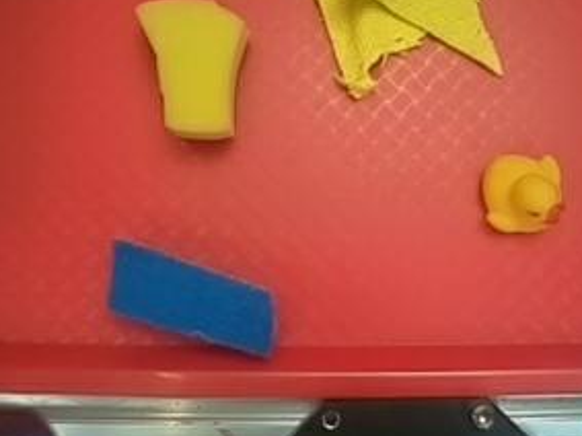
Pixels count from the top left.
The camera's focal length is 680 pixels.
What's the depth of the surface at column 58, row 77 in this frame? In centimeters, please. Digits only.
29.8

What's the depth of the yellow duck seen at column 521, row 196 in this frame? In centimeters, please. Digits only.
25.9

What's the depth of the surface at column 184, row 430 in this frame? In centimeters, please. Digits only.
28.9

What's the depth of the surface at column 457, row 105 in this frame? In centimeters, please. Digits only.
28.7

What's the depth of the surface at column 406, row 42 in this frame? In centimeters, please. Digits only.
28.6

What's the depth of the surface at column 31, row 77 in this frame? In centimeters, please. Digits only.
29.8

